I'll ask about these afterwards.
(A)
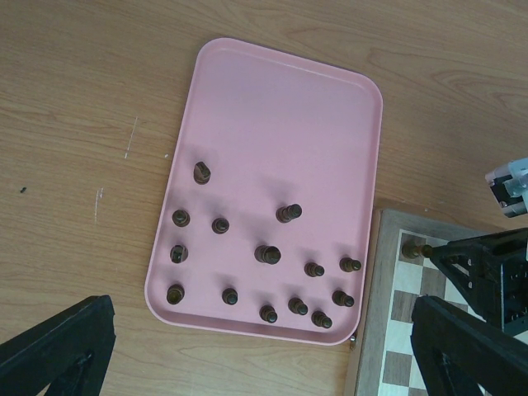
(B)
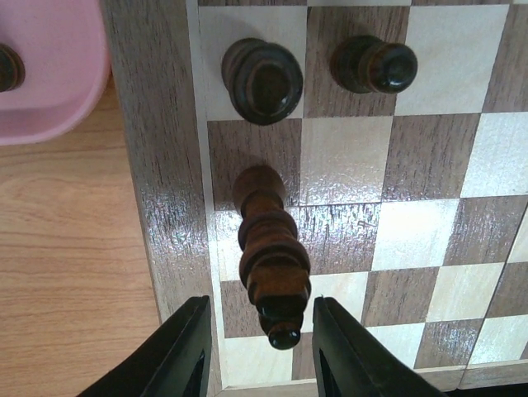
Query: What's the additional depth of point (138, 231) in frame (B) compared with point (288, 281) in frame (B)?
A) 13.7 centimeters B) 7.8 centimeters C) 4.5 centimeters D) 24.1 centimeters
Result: B)
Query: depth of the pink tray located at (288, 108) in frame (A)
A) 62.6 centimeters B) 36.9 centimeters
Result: B)
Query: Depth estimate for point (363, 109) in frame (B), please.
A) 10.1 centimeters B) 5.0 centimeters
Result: A)
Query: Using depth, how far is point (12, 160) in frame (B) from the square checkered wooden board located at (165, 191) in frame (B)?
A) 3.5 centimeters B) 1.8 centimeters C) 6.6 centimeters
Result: C)
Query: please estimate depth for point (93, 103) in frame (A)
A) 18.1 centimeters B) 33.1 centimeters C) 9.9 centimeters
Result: B)
